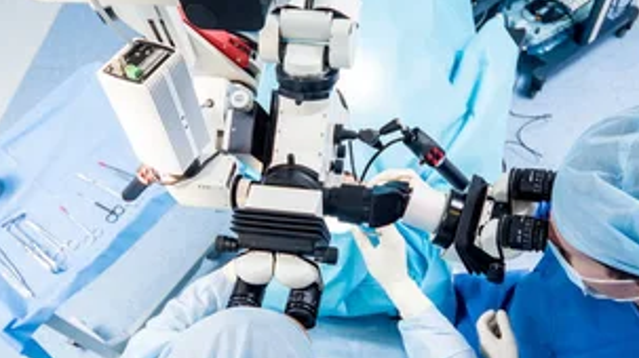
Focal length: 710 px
Quick one: depth of the surgical face mask near x=595, y=281?

approximately 821 millimeters

